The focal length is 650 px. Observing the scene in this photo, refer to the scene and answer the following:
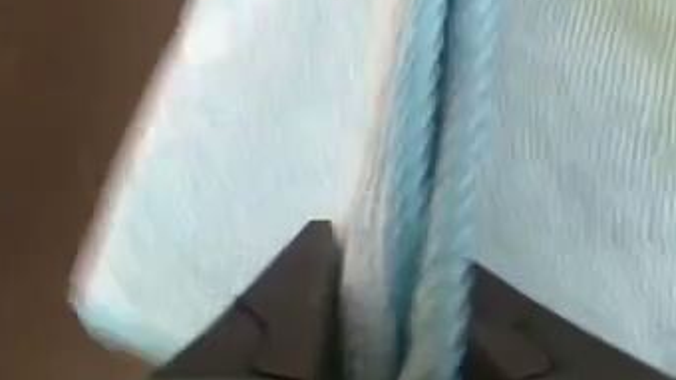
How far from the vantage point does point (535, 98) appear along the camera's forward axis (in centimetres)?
15.5

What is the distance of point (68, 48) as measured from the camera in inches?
7.65

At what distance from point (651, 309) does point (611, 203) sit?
0.082 feet

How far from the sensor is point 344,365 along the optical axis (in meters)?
0.085

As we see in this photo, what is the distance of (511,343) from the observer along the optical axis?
0.222 feet

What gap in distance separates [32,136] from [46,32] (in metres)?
0.034

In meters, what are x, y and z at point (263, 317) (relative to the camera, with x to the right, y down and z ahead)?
(-0.008, 0.014, 0.072)

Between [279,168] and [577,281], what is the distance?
0.250ft

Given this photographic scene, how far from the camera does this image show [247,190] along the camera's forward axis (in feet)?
0.553

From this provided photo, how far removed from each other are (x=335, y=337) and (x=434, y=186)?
0.025 metres

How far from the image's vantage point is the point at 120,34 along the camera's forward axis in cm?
19.3

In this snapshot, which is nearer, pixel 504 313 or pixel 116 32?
pixel 504 313

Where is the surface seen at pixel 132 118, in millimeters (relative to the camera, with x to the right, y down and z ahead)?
(-61, -21, 187)

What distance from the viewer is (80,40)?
0.194 metres

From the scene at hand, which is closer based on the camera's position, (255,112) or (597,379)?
(597,379)

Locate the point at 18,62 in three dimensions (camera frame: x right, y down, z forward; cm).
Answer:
(-10.1, -4.0, 19.6)

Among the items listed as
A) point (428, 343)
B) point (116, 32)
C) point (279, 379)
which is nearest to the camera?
point (279, 379)

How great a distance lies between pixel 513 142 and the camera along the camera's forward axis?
0.154 metres

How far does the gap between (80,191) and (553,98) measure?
5.20 inches

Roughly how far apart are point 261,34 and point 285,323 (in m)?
0.119

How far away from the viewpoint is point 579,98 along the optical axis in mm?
155

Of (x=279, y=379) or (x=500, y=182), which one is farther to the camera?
(x=500, y=182)

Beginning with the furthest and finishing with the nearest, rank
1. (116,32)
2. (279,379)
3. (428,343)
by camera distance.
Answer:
(116,32) > (428,343) > (279,379)
